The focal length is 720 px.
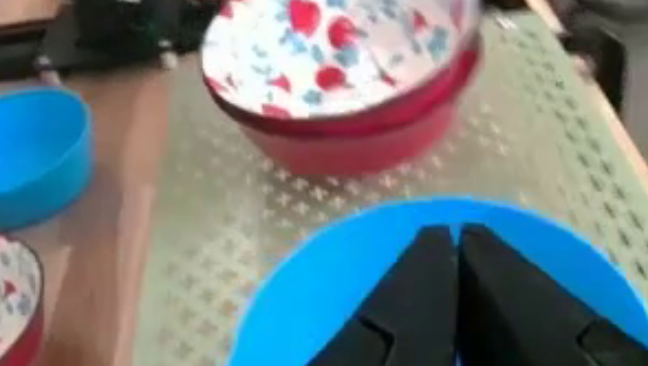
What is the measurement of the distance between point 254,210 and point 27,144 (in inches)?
13.22

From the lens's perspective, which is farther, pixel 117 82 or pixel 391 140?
pixel 117 82

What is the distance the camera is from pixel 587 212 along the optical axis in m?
0.294

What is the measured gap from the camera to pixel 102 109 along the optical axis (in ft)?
2.078

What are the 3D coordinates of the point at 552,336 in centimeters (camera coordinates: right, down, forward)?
(2.2, 1.5, 6.8)

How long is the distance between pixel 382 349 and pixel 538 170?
0.266 metres

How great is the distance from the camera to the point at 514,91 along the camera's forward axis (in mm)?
359

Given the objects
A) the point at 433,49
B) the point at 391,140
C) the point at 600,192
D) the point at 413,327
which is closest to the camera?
the point at 413,327

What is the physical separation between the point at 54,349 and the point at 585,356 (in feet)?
1.455

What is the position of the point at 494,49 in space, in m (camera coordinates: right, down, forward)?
(0.096, -0.075, 0.388)

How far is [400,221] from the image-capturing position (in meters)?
0.238

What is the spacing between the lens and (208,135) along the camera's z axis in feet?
1.209

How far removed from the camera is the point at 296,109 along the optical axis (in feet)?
1.091

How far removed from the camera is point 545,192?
1.003 feet

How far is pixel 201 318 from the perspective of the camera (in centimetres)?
28.5

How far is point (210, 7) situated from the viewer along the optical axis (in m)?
0.709

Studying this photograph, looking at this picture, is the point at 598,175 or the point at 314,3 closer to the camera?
the point at 598,175

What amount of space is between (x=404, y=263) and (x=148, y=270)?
0.235m

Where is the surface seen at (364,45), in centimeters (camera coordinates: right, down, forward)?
(2.1, -6.8, 34.7)

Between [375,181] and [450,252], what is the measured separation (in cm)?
23.3

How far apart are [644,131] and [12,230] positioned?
1.616m

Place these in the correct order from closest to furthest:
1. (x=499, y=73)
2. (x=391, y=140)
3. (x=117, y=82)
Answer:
(x=391, y=140), (x=499, y=73), (x=117, y=82)

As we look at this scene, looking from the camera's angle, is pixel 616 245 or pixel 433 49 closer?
pixel 616 245
